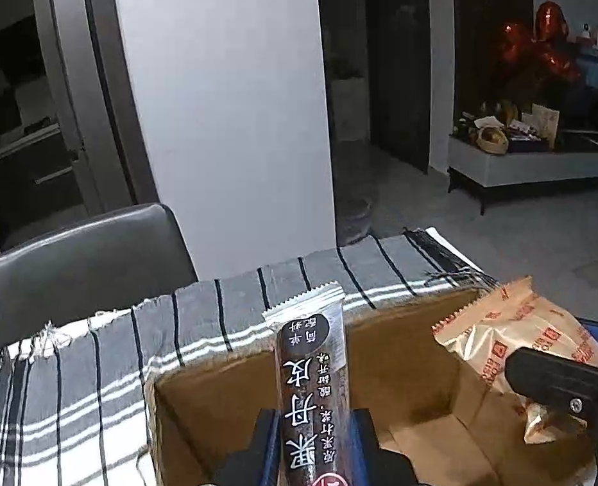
[request] What depth would a depth sensor at the camera report for the dark snack bar seen at [315, 390]? Answer in a sentence.
[reply] The picture puts the dark snack bar seen at [315, 390] at a depth of 0.11 m.
[request] Give the depth of the biscuit pack seen at [517, 328] relative to the camera. Answer in a sentence.
[reply] From the lens, the biscuit pack seen at [517, 328] is about 0.14 m away.
[request] Work out which of the open cardboard box seen at [213, 423] and pixel [550, 44] is closer to the camera. Answer in a sentence.
[reply] Out of the open cardboard box seen at [213, 423] and pixel [550, 44], closest to the camera is the open cardboard box seen at [213, 423].
[request] Which of pixel [428, 144] or pixel [74, 393] is the shorter distance from the camera? Answer in a sentence.
[reply] Of pixel [74, 393] and pixel [428, 144], the one nearer the lens is pixel [74, 393].
[request] Kindly provide the distance between the biscuit pack seen at [517, 328] and the dark snack bar seen at [315, 390]. Answer in a sentence.
[reply] The straight-line distance between the biscuit pack seen at [517, 328] and the dark snack bar seen at [315, 390] is 0.09 m.
[request] What's the straight distance from pixel [550, 44] over to the open cardboard box seen at [213, 423]? Answer in a sentence.
[reply] Pixel [550, 44] and the open cardboard box seen at [213, 423] are 2.84 m apart.
